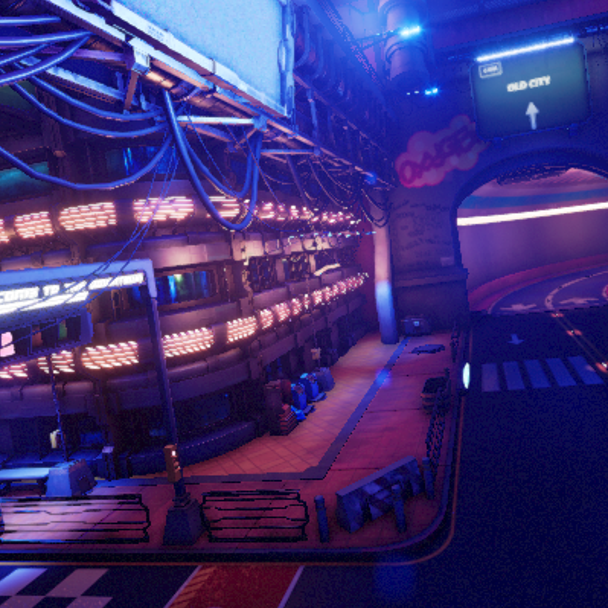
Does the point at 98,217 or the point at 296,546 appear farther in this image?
the point at 98,217

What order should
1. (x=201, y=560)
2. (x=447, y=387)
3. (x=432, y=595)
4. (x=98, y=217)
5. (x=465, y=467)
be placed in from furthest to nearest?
(x=447, y=387) → (x=98, y=217) → (x=465, y=467) → (x=201, y=560) → (x=432, y=595)

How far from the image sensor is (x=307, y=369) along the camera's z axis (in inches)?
1088

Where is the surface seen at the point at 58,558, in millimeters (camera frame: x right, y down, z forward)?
(-6195, 6517, 14436)

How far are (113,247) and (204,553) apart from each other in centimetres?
1033

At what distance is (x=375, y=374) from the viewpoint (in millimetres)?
26109

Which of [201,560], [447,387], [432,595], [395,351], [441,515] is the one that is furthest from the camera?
[395,351]

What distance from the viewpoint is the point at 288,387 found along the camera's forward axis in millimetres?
20352

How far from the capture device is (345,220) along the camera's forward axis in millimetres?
33858

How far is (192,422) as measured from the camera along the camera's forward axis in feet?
63.1

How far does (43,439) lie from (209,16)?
685 inches

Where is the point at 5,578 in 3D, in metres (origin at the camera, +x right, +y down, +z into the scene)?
(-7.29, 6.76, 14.15)

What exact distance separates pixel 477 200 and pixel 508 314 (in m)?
15.0

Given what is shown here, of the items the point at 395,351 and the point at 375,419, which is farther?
the point at 395,351

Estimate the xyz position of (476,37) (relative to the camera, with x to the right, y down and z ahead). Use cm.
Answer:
(1280, -1988, 3324)

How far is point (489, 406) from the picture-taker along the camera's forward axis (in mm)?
19009

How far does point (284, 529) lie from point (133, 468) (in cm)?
768

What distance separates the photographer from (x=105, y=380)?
60.9 feet

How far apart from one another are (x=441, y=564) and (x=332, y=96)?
17.7 metres

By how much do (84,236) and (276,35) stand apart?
10023mm

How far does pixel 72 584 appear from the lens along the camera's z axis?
43.3 feet

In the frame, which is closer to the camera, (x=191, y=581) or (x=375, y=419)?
(x=191, y=581)

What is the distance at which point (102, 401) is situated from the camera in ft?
59.9
